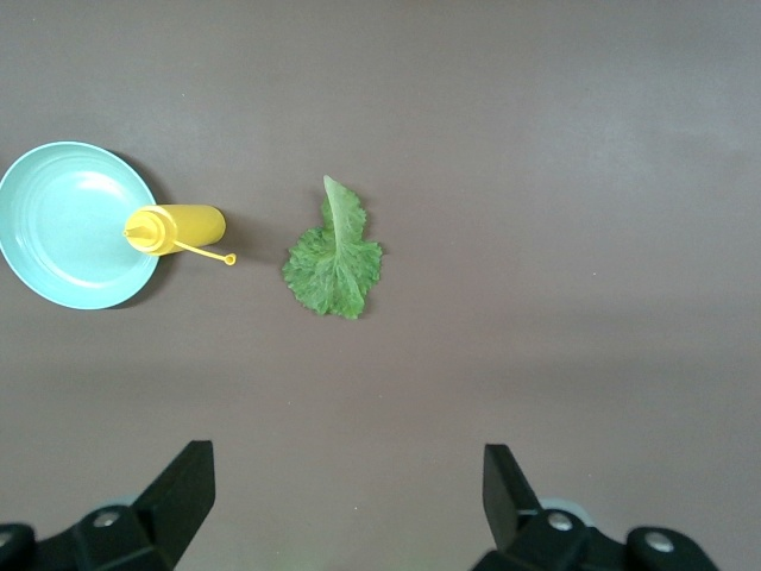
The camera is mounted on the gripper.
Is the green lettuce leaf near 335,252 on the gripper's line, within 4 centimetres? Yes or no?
No.
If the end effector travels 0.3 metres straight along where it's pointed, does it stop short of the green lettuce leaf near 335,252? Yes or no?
Yes.
